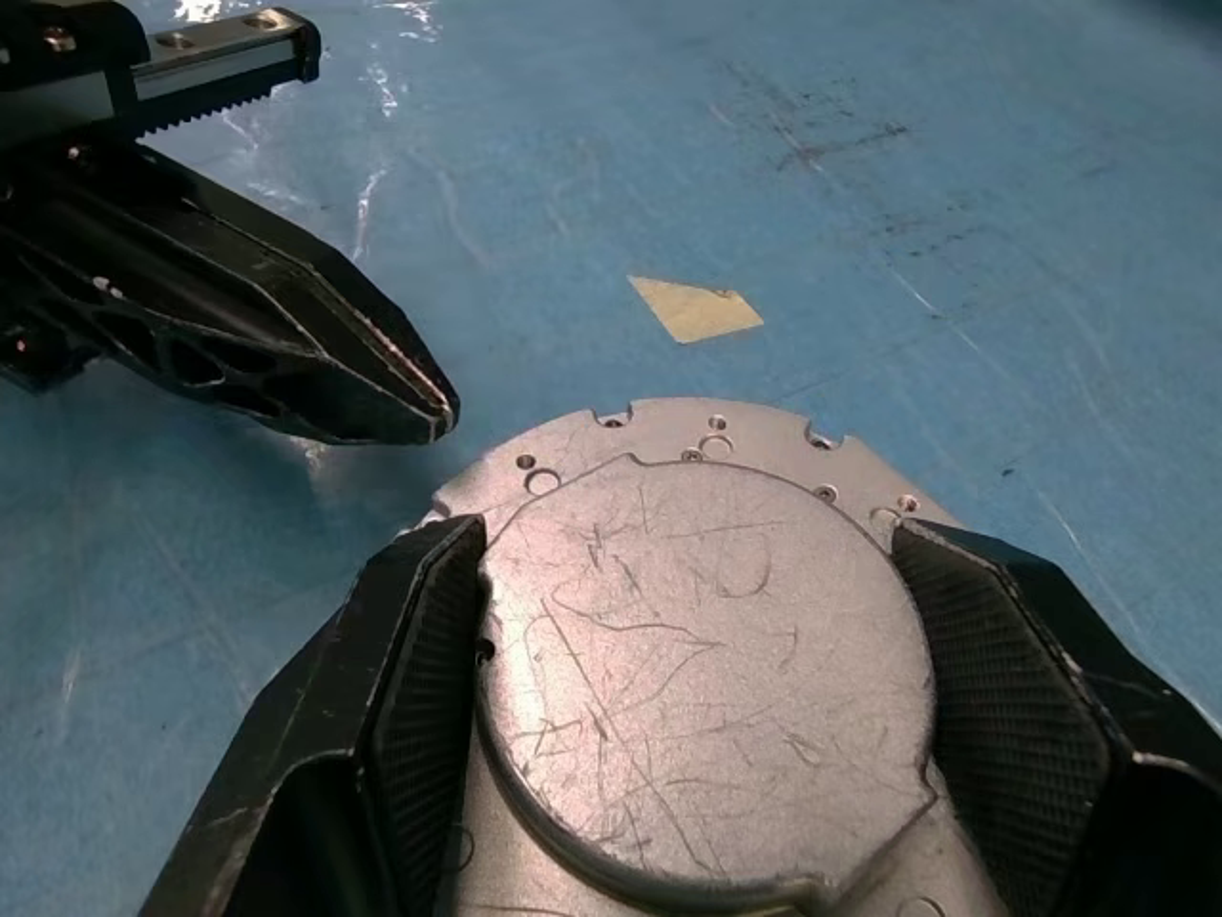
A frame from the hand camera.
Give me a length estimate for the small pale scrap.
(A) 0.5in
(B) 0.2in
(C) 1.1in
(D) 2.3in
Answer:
(C)
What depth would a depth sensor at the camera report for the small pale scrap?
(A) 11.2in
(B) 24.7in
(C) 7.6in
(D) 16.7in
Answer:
(C)
